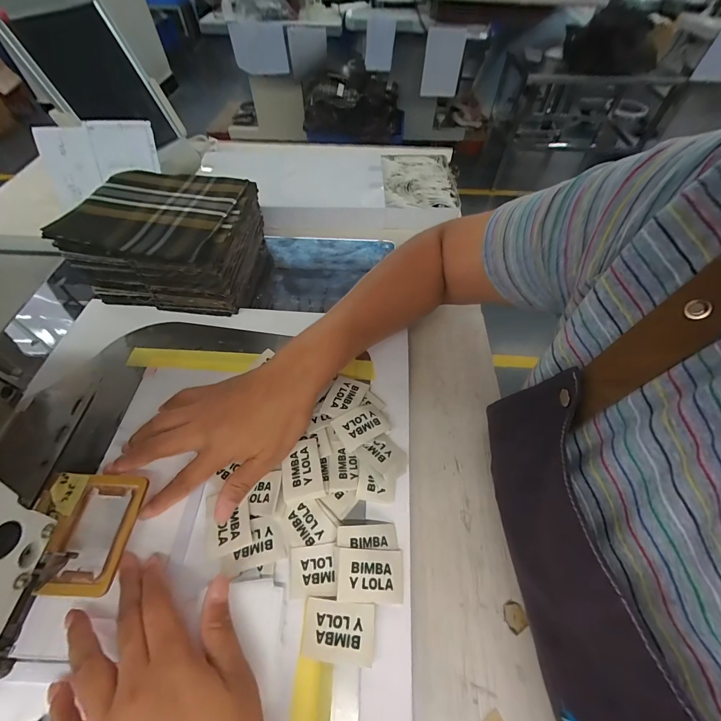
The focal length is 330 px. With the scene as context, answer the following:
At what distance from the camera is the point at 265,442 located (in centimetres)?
26.2

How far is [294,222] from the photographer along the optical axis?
1.689 feet

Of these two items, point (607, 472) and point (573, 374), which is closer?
point (607, 472)

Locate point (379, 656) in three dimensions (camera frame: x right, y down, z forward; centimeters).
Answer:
(1.3, 20.3, 22.5)

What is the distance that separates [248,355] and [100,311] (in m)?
0.207

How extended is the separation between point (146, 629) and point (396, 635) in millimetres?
165

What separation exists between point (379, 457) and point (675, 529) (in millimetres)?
190

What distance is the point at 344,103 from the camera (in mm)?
1818

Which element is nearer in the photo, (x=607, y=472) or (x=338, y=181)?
(x=607, y=472)

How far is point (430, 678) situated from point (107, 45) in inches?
33.96

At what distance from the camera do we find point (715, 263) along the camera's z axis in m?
0.169

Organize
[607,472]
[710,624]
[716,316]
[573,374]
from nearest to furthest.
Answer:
[710,624] → [716,316] → [607,472] → [573,374]

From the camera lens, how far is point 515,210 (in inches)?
10.97

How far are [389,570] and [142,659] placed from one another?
0.159 meters

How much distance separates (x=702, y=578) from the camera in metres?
0.155

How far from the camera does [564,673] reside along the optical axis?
0.186 m

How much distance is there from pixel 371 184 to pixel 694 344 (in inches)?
19.00

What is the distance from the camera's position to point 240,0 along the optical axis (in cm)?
178.6

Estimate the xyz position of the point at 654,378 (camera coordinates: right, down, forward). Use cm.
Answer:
(16.5, 1.0, 18.5)

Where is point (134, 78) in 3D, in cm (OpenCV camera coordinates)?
(-35.3, -44.1, 51.2)

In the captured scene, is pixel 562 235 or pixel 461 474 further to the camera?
pixel 461 474

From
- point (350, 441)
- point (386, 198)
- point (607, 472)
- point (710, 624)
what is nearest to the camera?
point (710, 624)

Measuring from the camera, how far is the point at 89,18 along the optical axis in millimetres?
477
